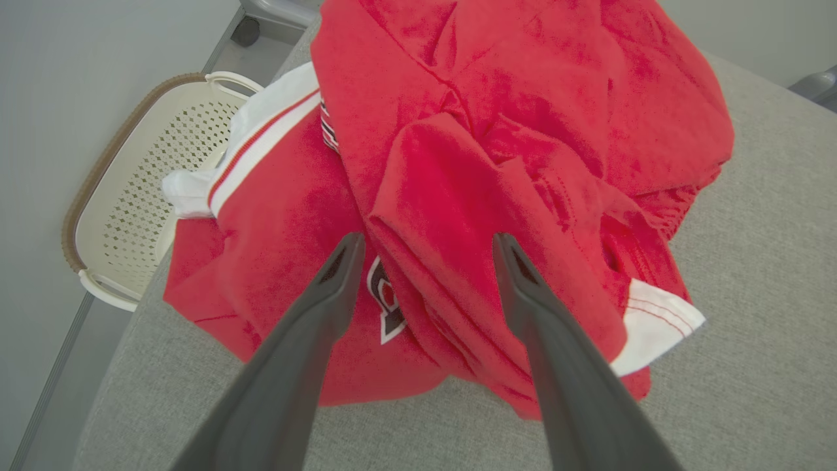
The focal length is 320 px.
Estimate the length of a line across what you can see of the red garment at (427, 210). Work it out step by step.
Physical size ≈ 28.1 cm
Endpoints: (176, 210), (688, 210)
Size in pixels = 688 - 176 = 512 px
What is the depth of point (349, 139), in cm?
11.8
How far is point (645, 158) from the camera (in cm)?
15.9
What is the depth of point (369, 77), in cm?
12.7
